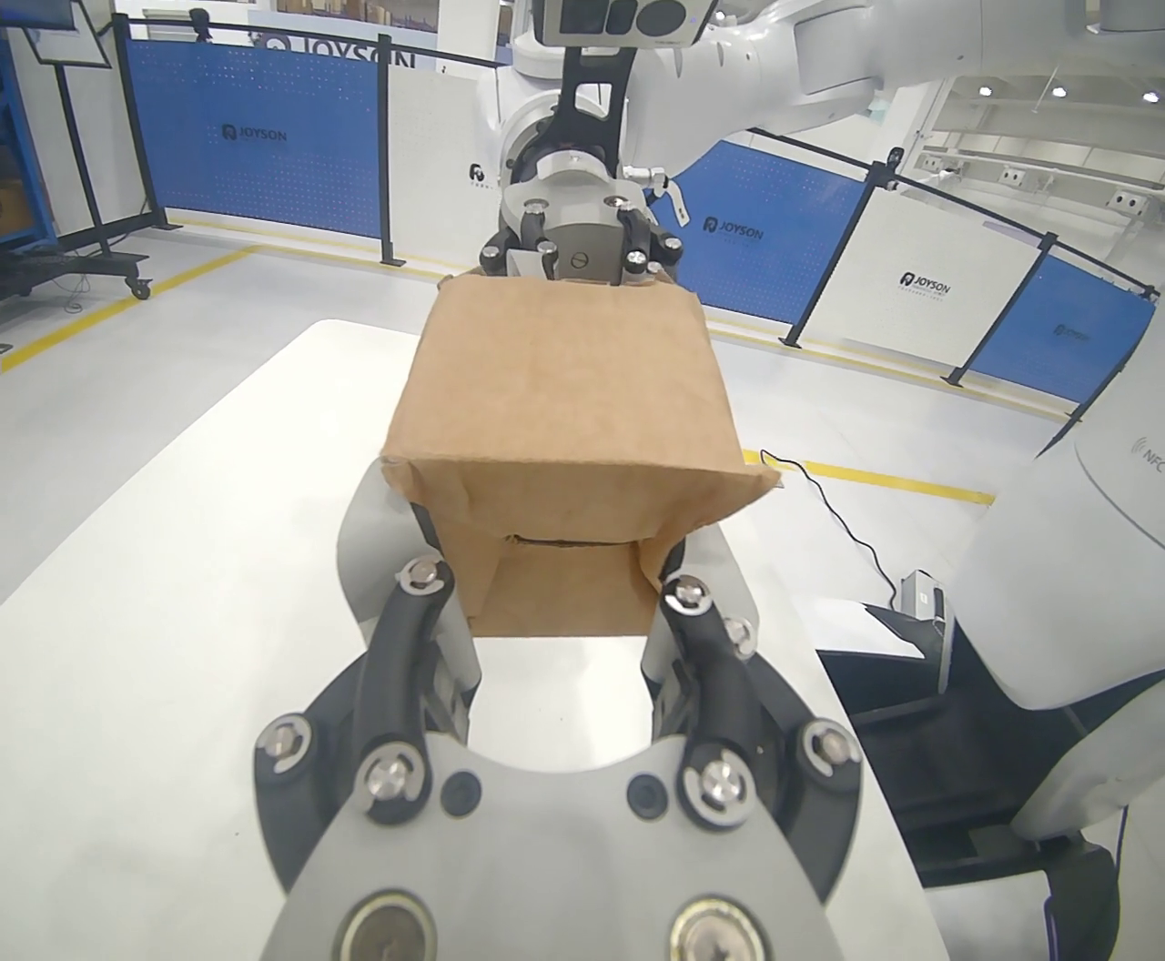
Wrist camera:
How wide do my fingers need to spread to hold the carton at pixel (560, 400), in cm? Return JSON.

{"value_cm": 7.7}

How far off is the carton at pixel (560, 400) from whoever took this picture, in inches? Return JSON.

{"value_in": 4.0}

